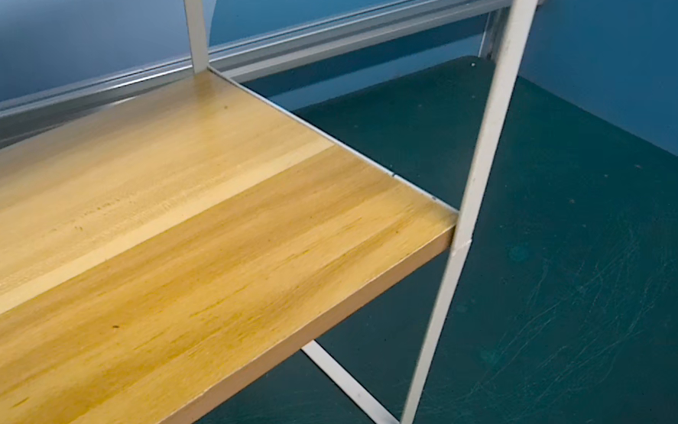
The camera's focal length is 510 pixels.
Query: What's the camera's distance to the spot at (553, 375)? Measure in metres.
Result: It's 0.368 metres away.
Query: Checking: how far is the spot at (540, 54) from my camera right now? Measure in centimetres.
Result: It's about 75.9 centimetres away.
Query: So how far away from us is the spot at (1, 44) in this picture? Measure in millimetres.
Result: Approximately 450 millimetres.
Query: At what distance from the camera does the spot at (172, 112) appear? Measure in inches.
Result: Estimated at 11.2 inches.
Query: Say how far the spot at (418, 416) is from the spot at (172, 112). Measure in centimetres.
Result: About 23.3 centimetres, straight-line.
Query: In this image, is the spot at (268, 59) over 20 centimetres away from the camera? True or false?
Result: true
